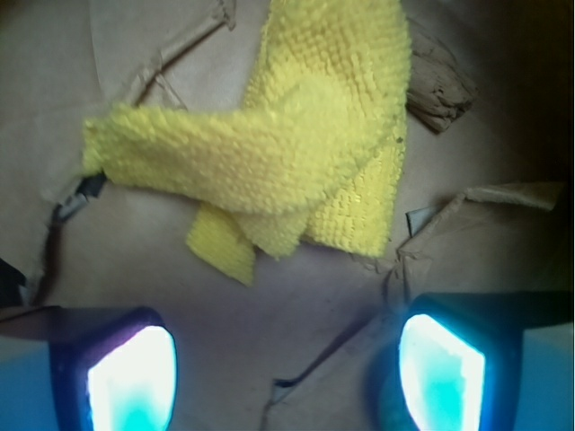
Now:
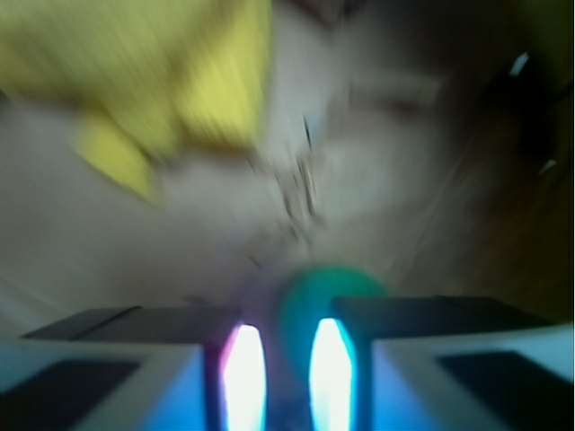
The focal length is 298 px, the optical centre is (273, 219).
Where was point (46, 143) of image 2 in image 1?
[142, 221]
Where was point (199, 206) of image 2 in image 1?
[295, 289]
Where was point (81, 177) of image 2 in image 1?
[177, 256]
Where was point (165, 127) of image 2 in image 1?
[290, 234]
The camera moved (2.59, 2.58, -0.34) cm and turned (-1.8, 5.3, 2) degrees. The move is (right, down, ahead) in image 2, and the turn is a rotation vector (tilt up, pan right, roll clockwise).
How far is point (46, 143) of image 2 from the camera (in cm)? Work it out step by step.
Same point in image 1: (142, 221)
Lens distortion: too large to triangulate
Depth by eye ≈ 9.7 cm
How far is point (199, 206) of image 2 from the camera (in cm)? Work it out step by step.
Same point in image 1: (295, 289)
Lens distortion: small
With the camera's turn undone = (295, 289) rotated by (1.8, -5.3, -2) degrees = (270, 279)
Shift in y = 279 - 206 = 73 px
Pixels from centre = 279 - 219 = 60 px
Depth = (focal length × move down - pixels from centre × move ahead) / shift = (298 × 2.58 - 60 × (-0.34)) / 73 = (768.84 - (-20.4)) / 73 = 789.24 / 73 = 10.8 cm
